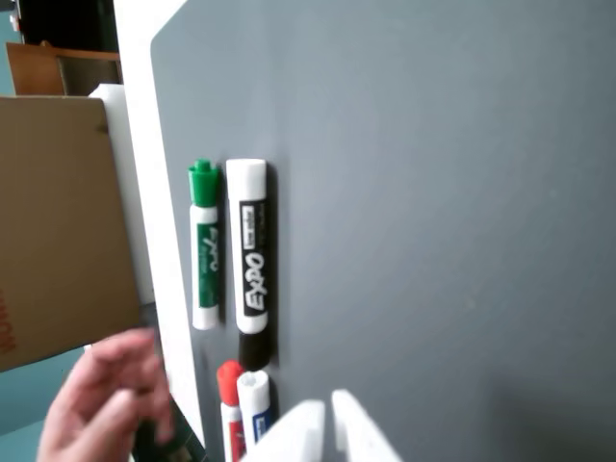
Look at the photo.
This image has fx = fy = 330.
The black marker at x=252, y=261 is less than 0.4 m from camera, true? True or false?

True

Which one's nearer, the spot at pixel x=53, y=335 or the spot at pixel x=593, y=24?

spot at pixel x=593, y=24

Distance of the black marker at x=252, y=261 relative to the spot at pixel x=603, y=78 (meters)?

0.143

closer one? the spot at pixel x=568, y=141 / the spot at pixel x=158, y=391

spot at pixel x=568, y=141

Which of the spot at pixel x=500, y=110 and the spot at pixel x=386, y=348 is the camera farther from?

spot at pixel x=386, y=348

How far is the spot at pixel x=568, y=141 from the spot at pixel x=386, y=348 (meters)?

0.087

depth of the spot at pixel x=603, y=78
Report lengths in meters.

0.064

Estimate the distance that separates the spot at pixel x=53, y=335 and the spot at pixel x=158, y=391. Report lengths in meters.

0.409

